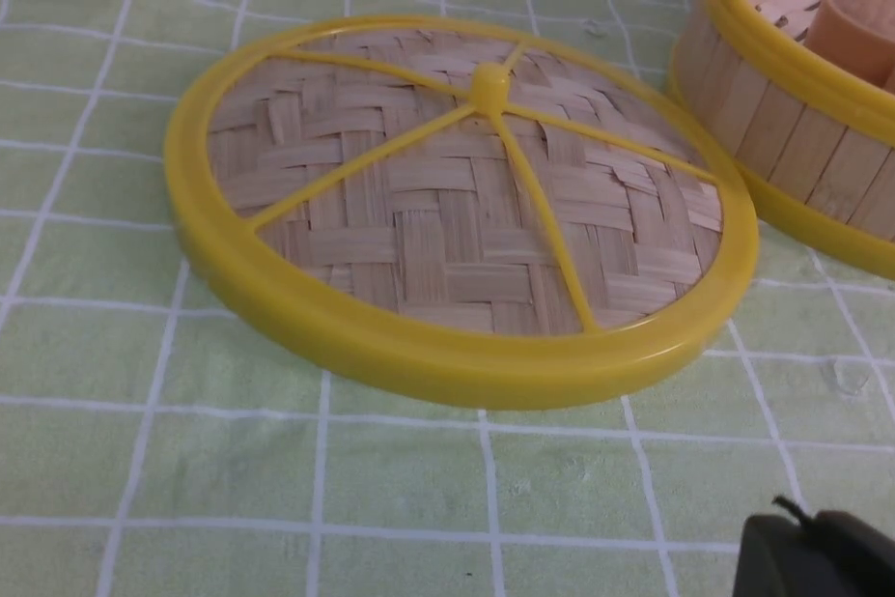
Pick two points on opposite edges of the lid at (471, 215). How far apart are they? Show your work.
Real span ≈ 22.0 cm
Opposite edges: (168, 135), (744, 288)
Apparent span = sqrt((744 - 168)^2 + (288 - 135)^2) = 596 px
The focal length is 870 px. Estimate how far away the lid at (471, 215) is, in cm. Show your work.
Distance = focal length * real span / apparent span = 870 * 22.0 / 596 = 32.1 cm
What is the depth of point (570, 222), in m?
0.32
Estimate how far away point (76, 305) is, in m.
0.29
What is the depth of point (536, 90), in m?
0.37
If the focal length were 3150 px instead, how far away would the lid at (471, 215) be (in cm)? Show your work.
Distance = focal length * real span / apparent span = 3150 * 22.0 / 596 = 116.3 cm
